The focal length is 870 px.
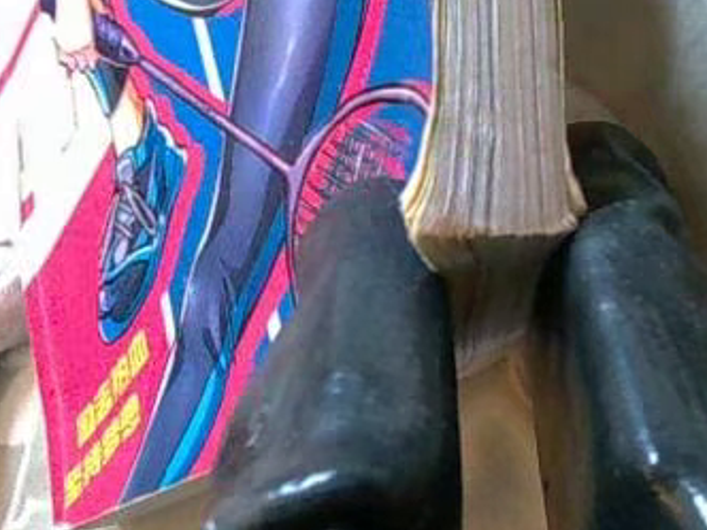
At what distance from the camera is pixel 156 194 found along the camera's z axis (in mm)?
164

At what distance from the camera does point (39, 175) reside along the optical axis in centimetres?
20.1

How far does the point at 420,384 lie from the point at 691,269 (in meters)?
0.035

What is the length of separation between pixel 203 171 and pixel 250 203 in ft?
0.054

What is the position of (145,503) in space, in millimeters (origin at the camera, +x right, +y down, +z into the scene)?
(-41, 48, 173)

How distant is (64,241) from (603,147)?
13.7 cm

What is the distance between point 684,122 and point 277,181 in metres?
0.065

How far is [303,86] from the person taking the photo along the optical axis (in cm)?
12.8

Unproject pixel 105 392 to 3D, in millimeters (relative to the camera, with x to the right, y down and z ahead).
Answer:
(-50, 26, 180)

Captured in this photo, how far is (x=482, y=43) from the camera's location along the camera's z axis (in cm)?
8.4

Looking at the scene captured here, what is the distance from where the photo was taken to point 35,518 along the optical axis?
19.8 centimetres

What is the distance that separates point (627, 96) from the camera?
90mm

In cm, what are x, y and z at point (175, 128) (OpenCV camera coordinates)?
(-3.1, -2.4, 15.8)

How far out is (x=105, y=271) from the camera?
0.180m

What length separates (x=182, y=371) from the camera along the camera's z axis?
15.7 centimetres

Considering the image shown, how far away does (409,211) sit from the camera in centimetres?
7.6

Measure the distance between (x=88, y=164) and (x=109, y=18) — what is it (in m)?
0.030

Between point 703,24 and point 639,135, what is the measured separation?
1.3cm
